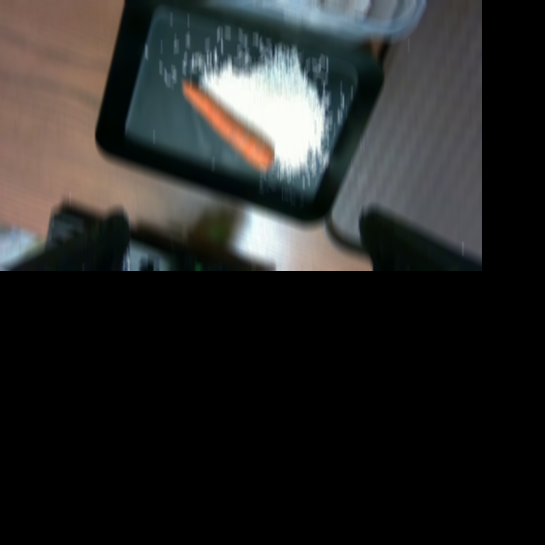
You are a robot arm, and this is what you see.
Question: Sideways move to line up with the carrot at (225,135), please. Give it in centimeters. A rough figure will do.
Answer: left: 2 centimetres

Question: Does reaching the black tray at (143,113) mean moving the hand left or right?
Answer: left

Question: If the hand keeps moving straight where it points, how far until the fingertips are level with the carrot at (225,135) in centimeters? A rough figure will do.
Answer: approx. 17 centimetres

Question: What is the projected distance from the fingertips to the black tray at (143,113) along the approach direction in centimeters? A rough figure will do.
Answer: approx. 21 centimetres

